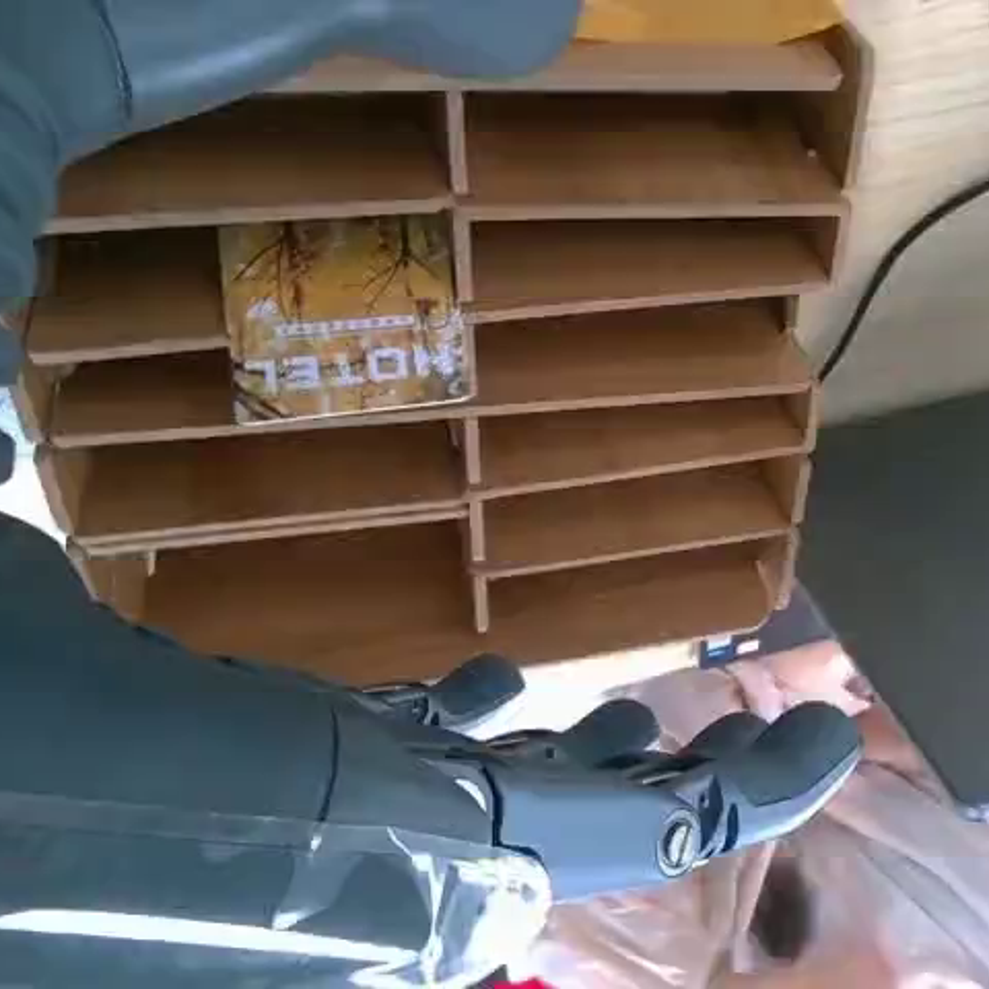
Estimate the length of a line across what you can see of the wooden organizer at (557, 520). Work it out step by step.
True span: about 20.4 cm
Edges: (16, 390), (796, 344)
Span in the image = sqrt((796 - 16)^2 + (390 - 344)^2) = 781 px
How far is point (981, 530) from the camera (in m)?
0.339
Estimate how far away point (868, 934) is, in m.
0.832
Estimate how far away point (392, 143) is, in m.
0.216
